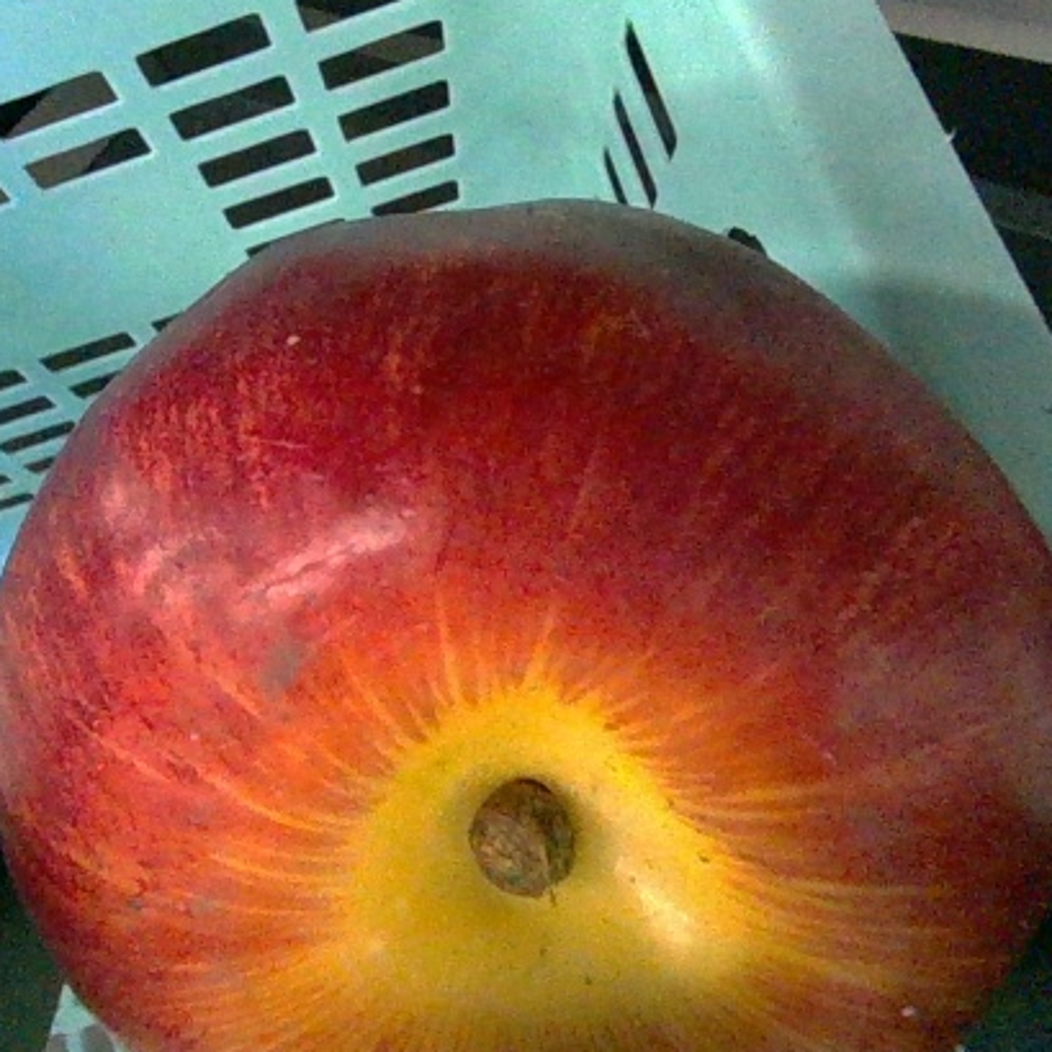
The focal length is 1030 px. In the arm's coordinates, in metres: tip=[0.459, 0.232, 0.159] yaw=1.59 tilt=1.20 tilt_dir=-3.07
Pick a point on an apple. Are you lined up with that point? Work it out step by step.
Apple: pixel (536, 662)
Spot straight below the gripper: (487, 697)
Gap right in the image: about 0.006 m
Gap up in the image: about -0.016 m, ignoring height (the point only appears above the landing spot because of the viewpoint)
Image right, in the arm's axes = (cos(yaw), sin(yaw)) = (cos(1.59), sin(1.59)) = (-0.019, 1.000)
Image up, in the arm's axes = (-sin(yaw), cos(yaw)) = (-1.000, -0.019)
Move = gap right * image right + gap up * image up = 0.006 * (-0.019, 1.000) + (-0.016) * (-1.000, -0.019) = (0.016, 0.006) m
Target = tip + move = (0.459, 0.232) + (0.016, 0.006) = (0.475, 0.238) m
Length of the move = sqrt(0.016^2 + 0.006^2) = 0.017 m
Lined up (within 0.02 m)? 0.017 < 0.02, so yes
